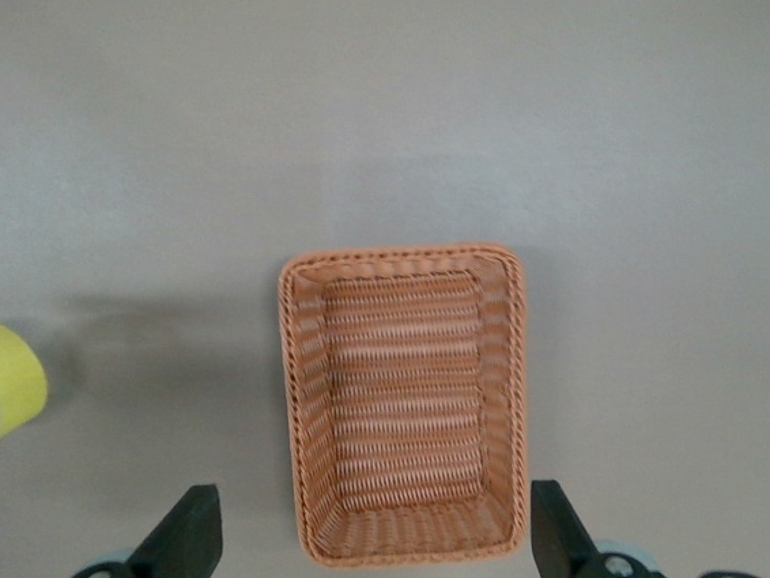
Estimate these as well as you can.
* **the basket near <403, 339> span across:** 23.8cm
* **object length the basket near <403, 339>:** 33.6cm
* **the tape near <10, 386>/the basket near <403, 339> farther from lens:** the basket
* **Distance (the tape near <10, 386>, the basket near <403, 339>):** 36.8cm
